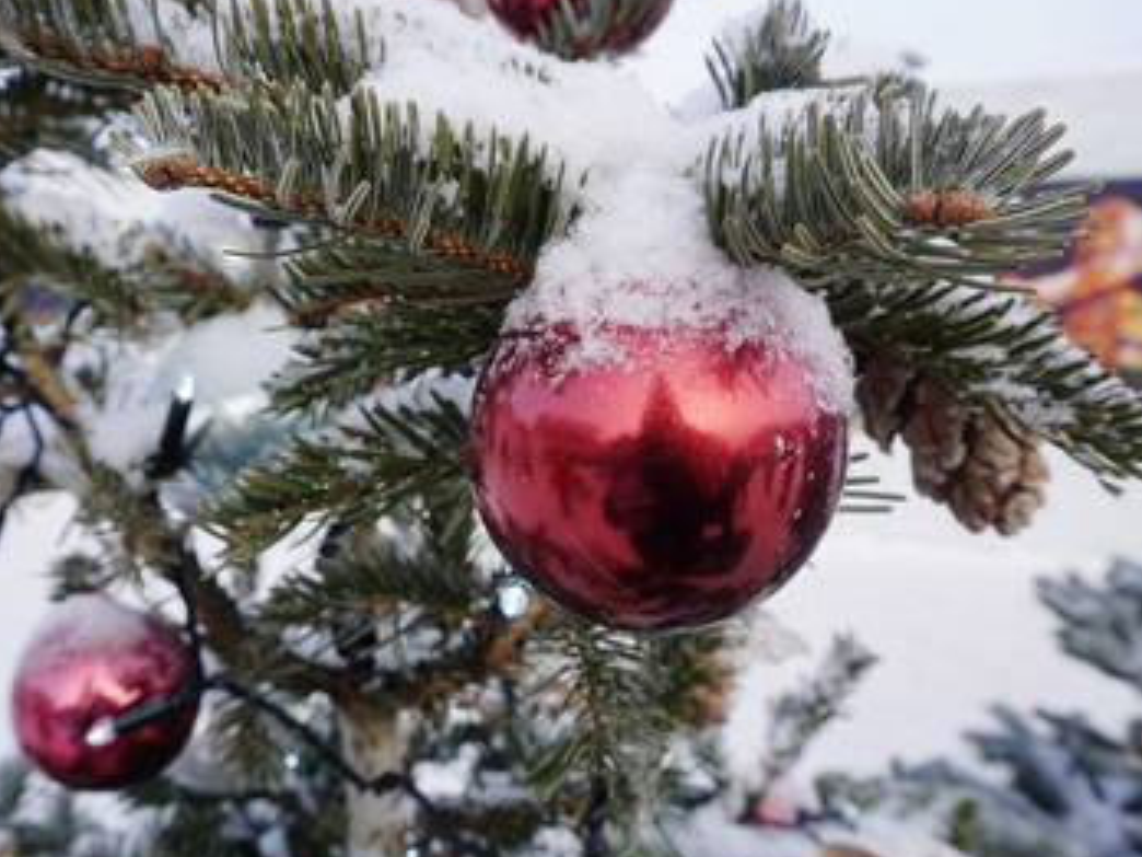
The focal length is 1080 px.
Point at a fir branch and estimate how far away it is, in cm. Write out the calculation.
Pixel: (362, 172)
Edge pixels: (139, 119), (572, 215)
Apparent size = √((572 - 139)² + (215 - 119)²) = 444 px
Physical size ≈ 8.2 cm
Distance from the camera = focal length × physical size / apparent size = 1080 × 8.2 / 444 = 19.9 cm
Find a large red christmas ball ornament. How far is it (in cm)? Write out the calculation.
Pixel: (654, 474)
Edge pixels: (474, 461), (841, 484)
Apparent size = √((841 - 474)² + (484 - 461)²) = 368 px
Physical size ≈ 7.8 cm
Distance from the camera = focal length × physical size / apparent size = 1080 × 7.8 / 368 = 22.9 cm
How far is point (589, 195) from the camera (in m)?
0.23
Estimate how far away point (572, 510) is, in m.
0.23
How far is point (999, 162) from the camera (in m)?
0.17
